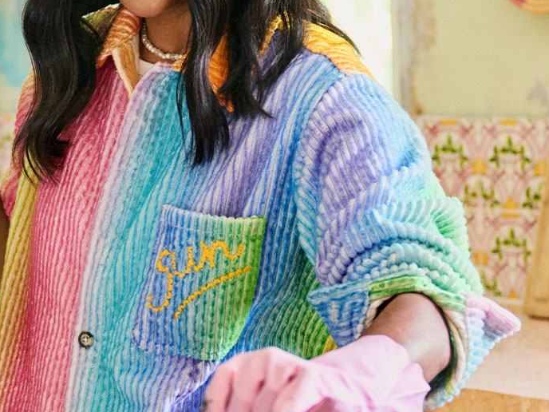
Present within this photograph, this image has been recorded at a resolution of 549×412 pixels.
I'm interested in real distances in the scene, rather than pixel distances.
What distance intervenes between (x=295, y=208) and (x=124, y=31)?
1.14 feet

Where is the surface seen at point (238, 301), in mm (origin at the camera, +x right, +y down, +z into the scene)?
(-35, 91, 1584)

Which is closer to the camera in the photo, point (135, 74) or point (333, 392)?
point (333, 392)

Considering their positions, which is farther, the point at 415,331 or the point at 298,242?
the point at 298,242

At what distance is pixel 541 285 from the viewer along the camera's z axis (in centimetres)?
276

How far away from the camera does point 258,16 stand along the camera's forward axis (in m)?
1.64

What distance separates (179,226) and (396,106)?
9.3 inches

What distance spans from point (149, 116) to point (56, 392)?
31cm

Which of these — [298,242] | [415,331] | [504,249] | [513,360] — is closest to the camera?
[415,331]

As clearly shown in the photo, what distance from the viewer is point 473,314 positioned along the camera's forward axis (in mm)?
1379

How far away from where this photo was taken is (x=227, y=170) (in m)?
1.62

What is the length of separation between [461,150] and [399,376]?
1848mm

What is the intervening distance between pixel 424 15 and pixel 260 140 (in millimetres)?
1513

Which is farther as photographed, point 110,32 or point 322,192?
point 110,32

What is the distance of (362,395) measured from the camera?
113 centimetres

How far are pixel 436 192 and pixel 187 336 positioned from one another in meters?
0.29

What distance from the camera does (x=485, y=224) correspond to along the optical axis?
9.76 feet

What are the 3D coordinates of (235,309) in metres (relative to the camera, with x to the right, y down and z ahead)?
(-0.04, 0.10, 1.59)

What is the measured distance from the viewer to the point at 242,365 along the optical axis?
1.03 meters

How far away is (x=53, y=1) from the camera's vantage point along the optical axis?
6.07 ft

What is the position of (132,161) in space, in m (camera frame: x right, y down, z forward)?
(-0.15, -0.05, 1.70)

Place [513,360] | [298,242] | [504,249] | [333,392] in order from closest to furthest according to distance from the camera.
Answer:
[333,392], [298,242], [513,360], [504,249]

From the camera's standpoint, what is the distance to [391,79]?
3.21 metres
